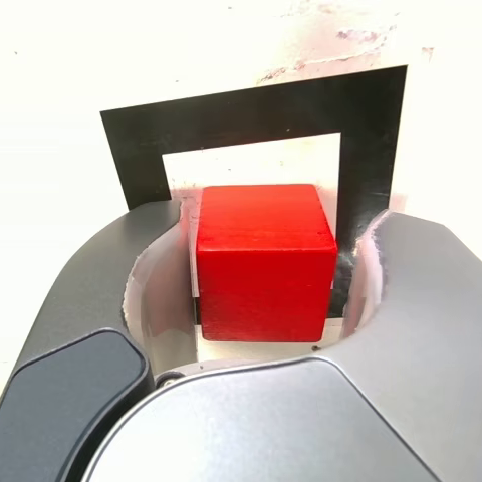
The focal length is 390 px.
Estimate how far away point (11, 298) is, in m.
0.19
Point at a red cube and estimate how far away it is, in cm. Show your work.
Position in the image: (266, 248)
Edge pixels: (197, 263), (334, 263)
Size in the image = 334 - 197 = 137 px
Physical size ≈ 3.9 cm
Distance from the camera = focal length · physical size / size in the image = 390 · 3.9 / 137 = 11.1 cm
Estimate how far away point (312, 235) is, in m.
0.11
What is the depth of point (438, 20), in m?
0.11
